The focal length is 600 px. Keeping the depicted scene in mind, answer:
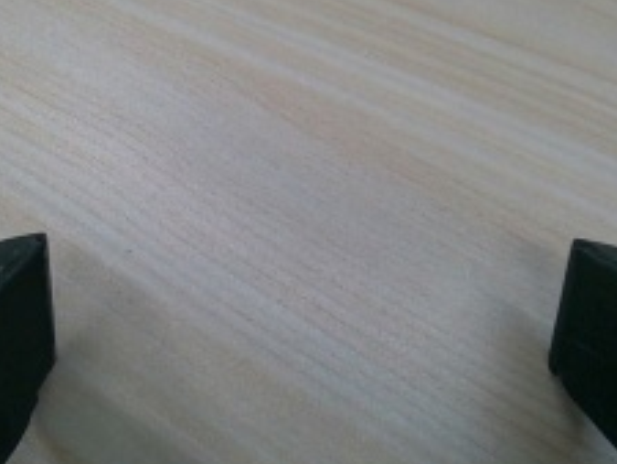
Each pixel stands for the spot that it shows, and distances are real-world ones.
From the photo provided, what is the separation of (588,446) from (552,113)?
68 mm

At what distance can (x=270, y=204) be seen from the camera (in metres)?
0.118

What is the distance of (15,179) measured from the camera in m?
0.115

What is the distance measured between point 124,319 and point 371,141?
0.062 metres

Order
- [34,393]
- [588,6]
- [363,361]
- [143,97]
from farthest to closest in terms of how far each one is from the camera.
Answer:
[588,6] > [143,97] > [363,361] > [34,393]

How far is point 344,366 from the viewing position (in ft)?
0.345

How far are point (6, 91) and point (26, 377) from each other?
75 millimetres

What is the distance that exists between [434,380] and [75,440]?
0.062m

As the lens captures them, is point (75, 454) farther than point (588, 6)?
No

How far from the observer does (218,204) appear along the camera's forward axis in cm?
11.7

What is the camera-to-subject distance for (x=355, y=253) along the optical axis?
115 mm

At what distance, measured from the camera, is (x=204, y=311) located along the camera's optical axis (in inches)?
4.22

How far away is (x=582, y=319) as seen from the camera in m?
0.089

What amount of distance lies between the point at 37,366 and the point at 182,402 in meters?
0.025

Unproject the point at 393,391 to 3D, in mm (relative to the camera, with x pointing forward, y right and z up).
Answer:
(104, 14, -27)

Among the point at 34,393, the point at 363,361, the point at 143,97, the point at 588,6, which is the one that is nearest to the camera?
the point at 34,393

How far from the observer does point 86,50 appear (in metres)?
0.131

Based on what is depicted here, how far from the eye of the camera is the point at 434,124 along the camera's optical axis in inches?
5.13

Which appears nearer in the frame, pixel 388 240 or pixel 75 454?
pixel 75 454

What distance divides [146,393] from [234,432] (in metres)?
0.016

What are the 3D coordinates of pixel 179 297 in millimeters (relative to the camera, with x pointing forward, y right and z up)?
(108, -24, -12)

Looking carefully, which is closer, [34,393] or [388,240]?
[34,393]

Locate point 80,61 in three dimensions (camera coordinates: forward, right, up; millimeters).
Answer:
(130, -52, 39)
